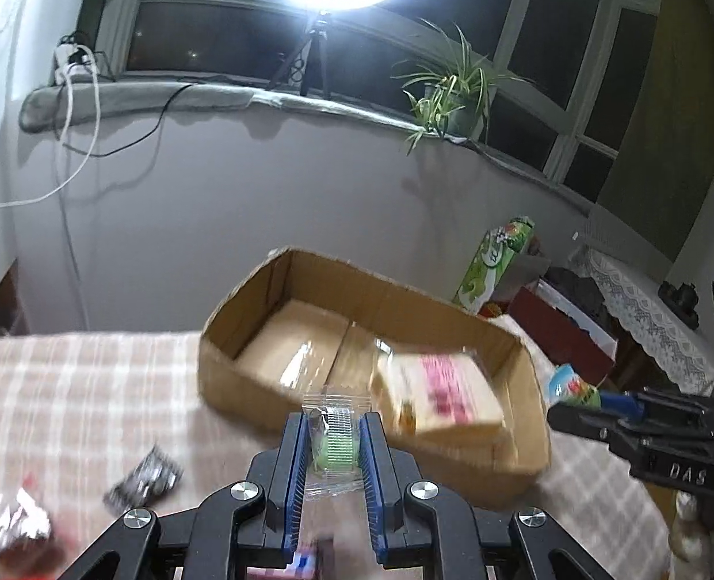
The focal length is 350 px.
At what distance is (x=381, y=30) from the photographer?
114.2 cm

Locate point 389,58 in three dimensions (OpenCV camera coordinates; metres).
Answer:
(0.146, -0.964, 1.237)

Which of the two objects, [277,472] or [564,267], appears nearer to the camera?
[277,472]

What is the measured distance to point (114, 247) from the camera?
0.559 meters

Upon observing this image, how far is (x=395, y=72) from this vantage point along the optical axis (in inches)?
50.57

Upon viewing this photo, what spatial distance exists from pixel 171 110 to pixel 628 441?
2.219ft

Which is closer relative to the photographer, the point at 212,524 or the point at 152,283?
the point at 212,524

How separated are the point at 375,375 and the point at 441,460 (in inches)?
3.76

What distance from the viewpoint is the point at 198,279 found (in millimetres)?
676

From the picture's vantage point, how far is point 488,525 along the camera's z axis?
65mm

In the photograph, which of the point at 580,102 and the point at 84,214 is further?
the point at 580,102

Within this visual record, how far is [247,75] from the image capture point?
3.662 feet

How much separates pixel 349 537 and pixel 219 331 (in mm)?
167

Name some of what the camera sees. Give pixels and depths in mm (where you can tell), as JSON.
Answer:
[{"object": "small clear packet", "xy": [334, 439]}, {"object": "box", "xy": [248, 392], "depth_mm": 206}]

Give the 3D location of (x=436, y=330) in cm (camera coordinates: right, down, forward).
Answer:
(8.0, 4.0, 34.8)

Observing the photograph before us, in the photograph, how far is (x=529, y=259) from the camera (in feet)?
2.866

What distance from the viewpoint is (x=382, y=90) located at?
1.314m

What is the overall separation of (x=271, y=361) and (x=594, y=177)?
2338mm
